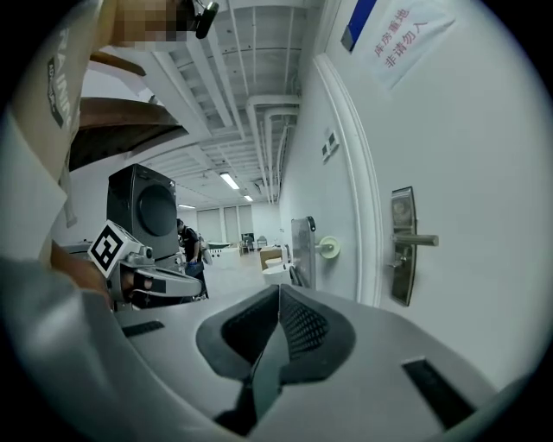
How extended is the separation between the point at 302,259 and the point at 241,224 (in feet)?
12.202

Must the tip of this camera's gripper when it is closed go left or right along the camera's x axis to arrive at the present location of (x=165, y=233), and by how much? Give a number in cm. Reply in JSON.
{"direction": "left", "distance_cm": 120.1}

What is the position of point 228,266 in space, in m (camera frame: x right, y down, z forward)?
(-1.583, 1.371, 3.837)

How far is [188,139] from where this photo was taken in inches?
58.58

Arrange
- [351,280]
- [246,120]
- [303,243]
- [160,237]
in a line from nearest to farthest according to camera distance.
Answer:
[351,280], [303,243], [160,237], [246,120]

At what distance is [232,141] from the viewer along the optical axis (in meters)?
1.724

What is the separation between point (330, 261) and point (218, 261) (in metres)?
3.884

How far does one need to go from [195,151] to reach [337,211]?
8.192 feet

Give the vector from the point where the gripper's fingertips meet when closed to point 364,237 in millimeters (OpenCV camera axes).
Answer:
(334, 4, 339)

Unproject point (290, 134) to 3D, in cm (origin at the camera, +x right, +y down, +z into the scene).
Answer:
(17.7, -131.8, 170.9)

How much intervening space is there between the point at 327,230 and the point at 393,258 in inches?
21.30

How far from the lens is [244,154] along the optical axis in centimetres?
250.1

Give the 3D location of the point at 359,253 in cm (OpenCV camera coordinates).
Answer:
(32.3, 12.3, 47.0)

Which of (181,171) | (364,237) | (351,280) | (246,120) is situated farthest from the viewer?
(181,171)

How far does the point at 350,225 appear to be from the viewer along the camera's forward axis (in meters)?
0.569

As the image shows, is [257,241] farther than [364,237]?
Yes

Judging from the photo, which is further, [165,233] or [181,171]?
[181,171]

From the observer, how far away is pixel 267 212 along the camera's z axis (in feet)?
14.003

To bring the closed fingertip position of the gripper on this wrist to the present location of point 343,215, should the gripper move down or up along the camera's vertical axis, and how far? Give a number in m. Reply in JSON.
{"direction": "up", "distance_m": 0.091}

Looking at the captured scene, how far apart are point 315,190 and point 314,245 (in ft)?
1.825

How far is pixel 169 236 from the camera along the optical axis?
3.911 feet

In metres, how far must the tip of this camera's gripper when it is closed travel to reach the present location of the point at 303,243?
0.672

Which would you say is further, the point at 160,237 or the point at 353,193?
the point at 160,237

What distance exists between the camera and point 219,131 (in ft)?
5.027

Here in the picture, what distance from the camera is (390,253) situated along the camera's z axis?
33.7 centimetres

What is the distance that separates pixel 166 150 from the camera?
1558 millimetres

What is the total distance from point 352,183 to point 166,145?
246.0 centimetres
